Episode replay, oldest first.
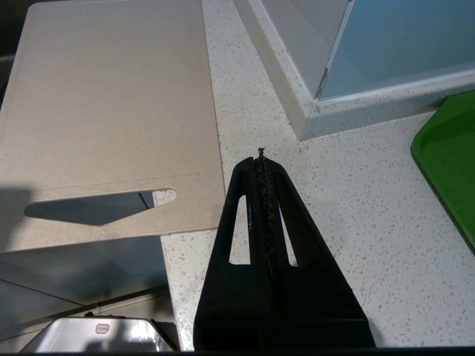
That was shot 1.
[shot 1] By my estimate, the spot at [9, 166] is 0.326 meters from the camera.
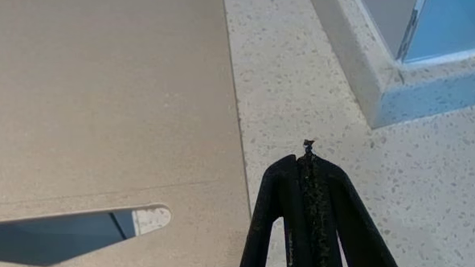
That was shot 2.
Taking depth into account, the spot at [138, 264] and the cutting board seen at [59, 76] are 0.156 meters apart.
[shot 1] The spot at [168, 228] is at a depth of 0.302 meters.
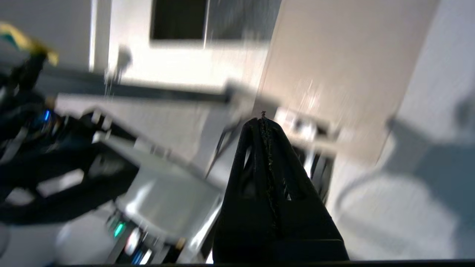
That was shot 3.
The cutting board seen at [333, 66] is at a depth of 0.419 meters.
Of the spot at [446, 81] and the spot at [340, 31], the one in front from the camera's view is the spot at [446, 81].
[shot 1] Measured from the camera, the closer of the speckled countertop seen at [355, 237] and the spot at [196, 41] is the speckled countertop seen at [355, 237].
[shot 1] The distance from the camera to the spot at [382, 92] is 0.330 meters.
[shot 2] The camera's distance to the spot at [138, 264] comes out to 0.300 meters.
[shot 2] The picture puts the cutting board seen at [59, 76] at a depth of 0.376 meters.
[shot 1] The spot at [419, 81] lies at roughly 0.336 meters from the camera.
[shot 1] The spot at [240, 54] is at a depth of 0.406 meters.
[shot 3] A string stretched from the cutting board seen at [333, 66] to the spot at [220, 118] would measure 0.296 meters.
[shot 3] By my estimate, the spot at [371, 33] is 0.388 meters from the camera.
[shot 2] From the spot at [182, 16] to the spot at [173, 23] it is 0.010 meters.
